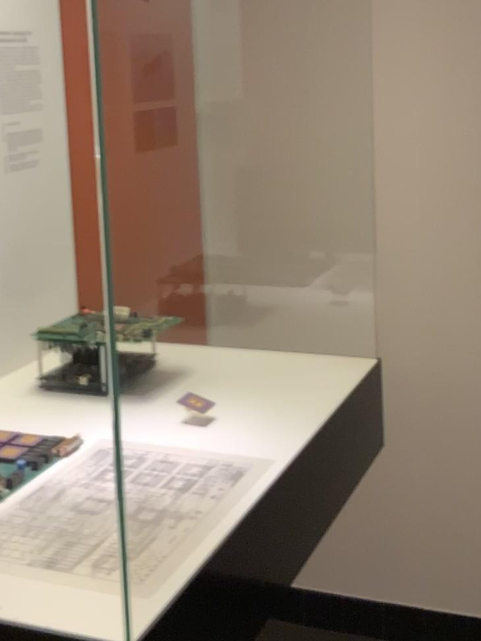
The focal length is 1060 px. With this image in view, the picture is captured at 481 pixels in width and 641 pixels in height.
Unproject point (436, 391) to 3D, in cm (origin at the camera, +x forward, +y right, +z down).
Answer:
(250, 45, 16)

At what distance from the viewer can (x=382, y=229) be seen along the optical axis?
245 cm

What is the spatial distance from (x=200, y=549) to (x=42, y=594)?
18 centimetres

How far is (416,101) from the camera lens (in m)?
2.35

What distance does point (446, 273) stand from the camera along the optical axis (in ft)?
7.96

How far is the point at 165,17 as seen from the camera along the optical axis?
228 cm

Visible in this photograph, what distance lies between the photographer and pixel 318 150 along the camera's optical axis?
96.8 inches

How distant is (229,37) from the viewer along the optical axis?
2.48 metres

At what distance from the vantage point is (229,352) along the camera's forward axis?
1.82 meters

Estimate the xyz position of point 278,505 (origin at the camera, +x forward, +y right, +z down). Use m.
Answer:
(1.33, 0.05, 0.22)

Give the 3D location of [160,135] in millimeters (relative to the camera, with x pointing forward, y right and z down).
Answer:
(2358, -180, -416)

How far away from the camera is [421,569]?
2.62 meters

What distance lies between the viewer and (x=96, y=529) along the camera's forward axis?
1.18 metres
